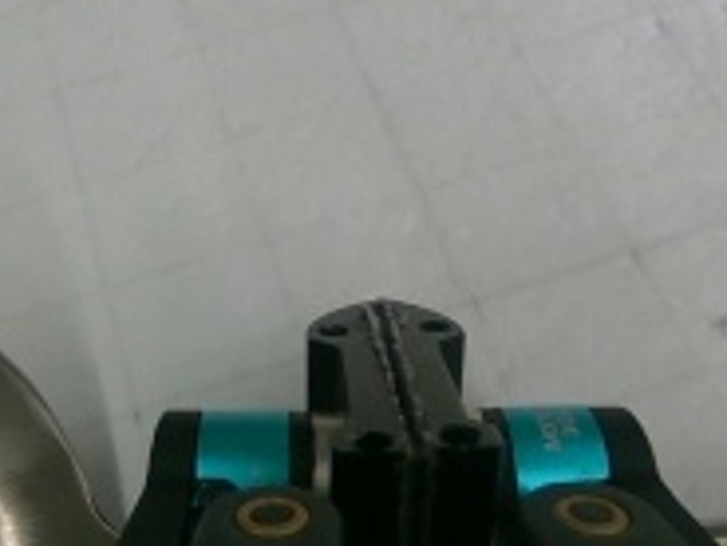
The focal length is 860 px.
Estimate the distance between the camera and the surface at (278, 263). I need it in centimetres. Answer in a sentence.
It's about 12.4cm away.

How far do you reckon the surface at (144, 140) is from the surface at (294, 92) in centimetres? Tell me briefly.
Close to 2.5cm.

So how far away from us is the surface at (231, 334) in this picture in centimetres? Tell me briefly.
Estimated at 11.8cm.

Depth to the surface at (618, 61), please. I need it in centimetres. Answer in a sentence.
I'd say 14.0cm.

